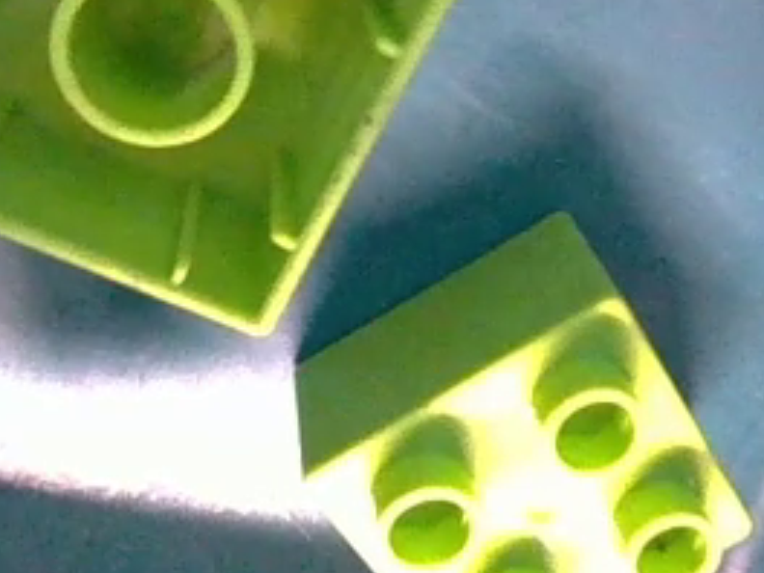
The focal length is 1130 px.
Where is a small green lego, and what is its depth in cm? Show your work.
Pixel: (504, 450)
Edge pixels: (362, 556), (666, 377)
Apparent span = sqrt((666 - 362)**2 + (556 - 377)**2) = 353 px
Physical span ~ 3.1 cm
Distance from the camera = focal length * physical span / apparent span = 1130 * 3.1 / 353 = 9.9 cm
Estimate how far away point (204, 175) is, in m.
0.09
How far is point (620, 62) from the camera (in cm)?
10.6
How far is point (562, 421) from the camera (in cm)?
10.1
